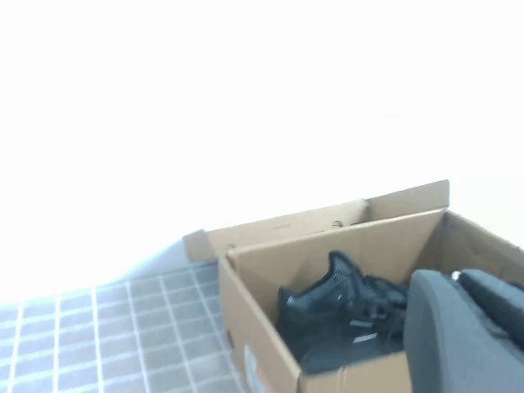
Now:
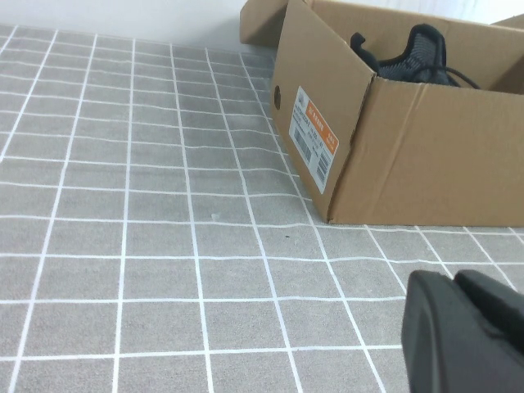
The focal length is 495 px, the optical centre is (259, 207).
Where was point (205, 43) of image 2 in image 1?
[158, 269]
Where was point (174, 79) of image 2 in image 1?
[136, 330]
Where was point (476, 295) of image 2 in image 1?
on the gripper
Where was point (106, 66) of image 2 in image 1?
[72, 338]
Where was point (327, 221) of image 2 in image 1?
out of view
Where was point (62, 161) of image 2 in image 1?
out of view
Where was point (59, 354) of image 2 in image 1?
out of view
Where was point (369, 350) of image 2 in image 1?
out of view
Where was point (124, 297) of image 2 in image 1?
out of view
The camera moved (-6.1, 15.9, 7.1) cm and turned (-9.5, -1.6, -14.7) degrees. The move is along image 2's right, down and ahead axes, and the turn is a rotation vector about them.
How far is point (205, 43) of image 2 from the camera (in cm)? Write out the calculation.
Match in image 1: (158, 269)
Lens distortion: small
Corrected for the turn = (158, 269) rotated by (9.5, 1.6, 14.7) degrees = (171, 162)
Disparity in y = 162 - 43 = 119 px
Pixels from centre = 162 - 207 = -45 px
Depth = (focal length * move down - pixels from centre * move ahead) / disparity = (495 * 15.9 - (-45) * 7.1) / 119 = (7870.5 - (-319.5)) / 119 = 8190 / 119 = 68.8 cm
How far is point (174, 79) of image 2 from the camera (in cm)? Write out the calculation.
Match in image 1: (136, 330)
Lens distortion: small
Corrected for the turn = (136, 330) rotated by (9.5, 1.6, 14.7) degrees = (137, 214)
Disparity in y = 214 - 79 = 135 px
Pixels from centre = 214 - 207 = 7 px
Depth = (focal length * move down - pixels from centre * move ahead) / disparity = (495 * 15.9 - 7 * 7.1) / 135 = (7870.5 - 49.7) / 135 = 7820.8 / 135 = 57.9 cm
